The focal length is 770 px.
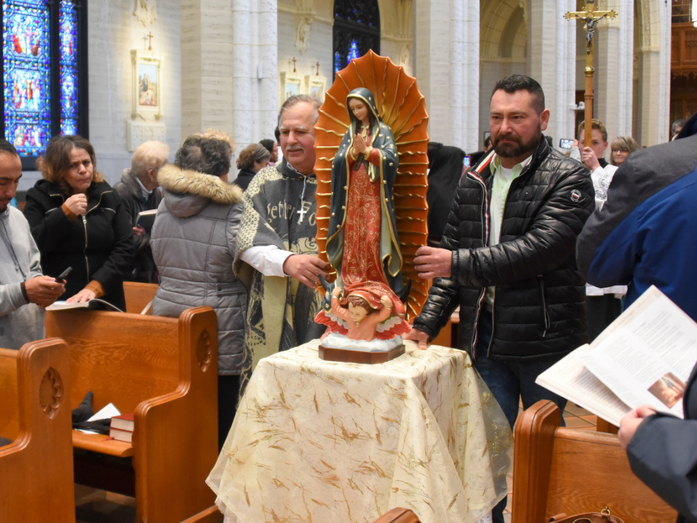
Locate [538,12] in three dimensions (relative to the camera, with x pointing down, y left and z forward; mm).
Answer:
(-4889, -3739, 15080)

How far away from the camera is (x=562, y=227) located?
257cm

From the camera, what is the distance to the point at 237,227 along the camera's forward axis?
3.40 meters

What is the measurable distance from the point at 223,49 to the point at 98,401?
6.20 meters

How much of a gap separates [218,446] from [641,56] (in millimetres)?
22622

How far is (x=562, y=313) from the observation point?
2.67 m

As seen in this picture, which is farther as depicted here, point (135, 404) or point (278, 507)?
point (135, 404)

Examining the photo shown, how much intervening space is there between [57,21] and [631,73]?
1433 cm

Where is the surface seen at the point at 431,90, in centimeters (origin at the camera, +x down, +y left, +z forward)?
(-278, -135, 1248)

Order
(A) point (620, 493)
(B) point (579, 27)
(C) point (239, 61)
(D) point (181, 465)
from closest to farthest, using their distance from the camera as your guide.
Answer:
(A) point (620, 493), (D) point (181, 465), (C) point (239, 61), (B) point (579, 27)

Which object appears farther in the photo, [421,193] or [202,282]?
[202,282]

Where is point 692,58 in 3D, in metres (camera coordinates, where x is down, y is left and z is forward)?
(-6.38, -10.81, 24.15)

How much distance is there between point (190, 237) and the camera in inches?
135

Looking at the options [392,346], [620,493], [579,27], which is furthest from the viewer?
[579,27]

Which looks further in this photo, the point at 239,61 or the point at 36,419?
the point at 239,61

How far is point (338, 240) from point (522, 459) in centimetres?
101

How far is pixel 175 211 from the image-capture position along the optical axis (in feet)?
11.2

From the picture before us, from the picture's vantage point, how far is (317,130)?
9.17ft

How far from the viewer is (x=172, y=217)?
11.4 feet

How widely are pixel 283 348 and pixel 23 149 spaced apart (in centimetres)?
891

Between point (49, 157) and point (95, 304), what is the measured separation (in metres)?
0.85

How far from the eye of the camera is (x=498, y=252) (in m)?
2.55

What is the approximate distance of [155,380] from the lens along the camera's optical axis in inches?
140
